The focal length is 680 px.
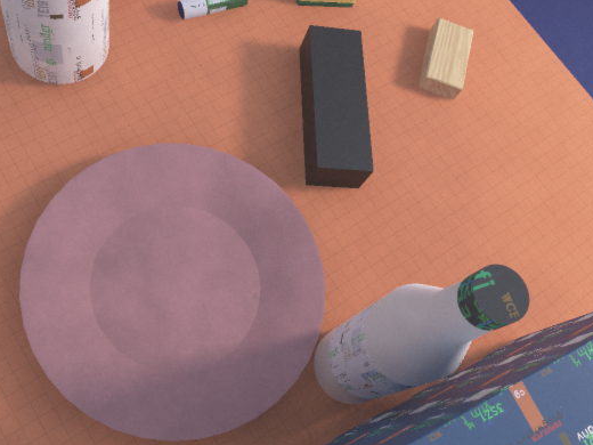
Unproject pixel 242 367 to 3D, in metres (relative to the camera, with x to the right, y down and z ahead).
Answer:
(-0.042, 0.111, 0.521)

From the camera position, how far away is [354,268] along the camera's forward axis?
1.915 ft

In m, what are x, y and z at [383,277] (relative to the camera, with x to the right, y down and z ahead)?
(0.074, 0.047, 0.588)

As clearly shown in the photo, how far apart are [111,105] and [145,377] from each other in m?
0.234

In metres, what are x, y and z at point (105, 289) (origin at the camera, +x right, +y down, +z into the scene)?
(-0.148, 0.052, 0.520)

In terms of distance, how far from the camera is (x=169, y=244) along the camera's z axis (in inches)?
21.45

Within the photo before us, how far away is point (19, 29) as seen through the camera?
0.504 m

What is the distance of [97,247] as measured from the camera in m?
0.528

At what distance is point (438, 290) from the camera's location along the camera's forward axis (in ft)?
1.307

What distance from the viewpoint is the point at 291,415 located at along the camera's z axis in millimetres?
528

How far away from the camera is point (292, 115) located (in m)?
0.621

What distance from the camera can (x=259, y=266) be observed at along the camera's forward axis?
558 mm

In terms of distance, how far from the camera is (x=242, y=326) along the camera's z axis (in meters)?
0.537
